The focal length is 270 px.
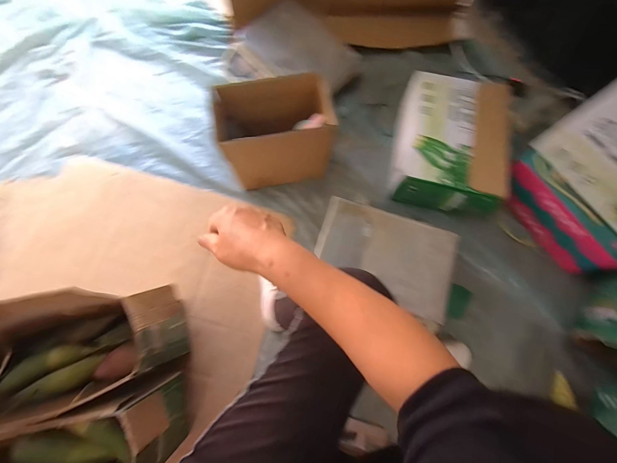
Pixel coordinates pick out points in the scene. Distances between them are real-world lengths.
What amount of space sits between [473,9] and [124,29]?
1.32 m

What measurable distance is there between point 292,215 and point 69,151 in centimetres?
72.4

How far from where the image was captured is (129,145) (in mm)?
861

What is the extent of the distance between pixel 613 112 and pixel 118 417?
42.99 inches

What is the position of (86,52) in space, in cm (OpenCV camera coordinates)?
(-79.0, -63.6, 97.3)

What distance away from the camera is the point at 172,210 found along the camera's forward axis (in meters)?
0.83

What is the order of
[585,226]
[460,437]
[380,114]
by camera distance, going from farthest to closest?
[380,114] → [585,226] → [460,437]

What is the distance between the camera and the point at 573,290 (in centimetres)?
73.0

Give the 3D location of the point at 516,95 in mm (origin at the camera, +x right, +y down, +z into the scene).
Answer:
(709, -464, 934)

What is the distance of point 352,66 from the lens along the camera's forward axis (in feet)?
2.95

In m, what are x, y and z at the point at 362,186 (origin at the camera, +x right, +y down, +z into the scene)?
(0.161, -0.133, 0.808)

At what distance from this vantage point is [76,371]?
582 mm

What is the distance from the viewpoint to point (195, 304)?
2.353ft

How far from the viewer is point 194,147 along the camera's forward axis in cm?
89.4

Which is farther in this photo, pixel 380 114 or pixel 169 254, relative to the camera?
pixel 380 114

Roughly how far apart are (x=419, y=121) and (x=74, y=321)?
38.77 inches

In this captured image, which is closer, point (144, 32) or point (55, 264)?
point (55, 264)

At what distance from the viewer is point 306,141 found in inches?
25.84

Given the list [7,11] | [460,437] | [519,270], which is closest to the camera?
[460,437]

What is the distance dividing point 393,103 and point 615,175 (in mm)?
604

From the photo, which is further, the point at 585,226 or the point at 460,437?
the point at 585,226

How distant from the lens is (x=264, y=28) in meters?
0.81

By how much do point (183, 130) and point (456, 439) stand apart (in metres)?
0.99
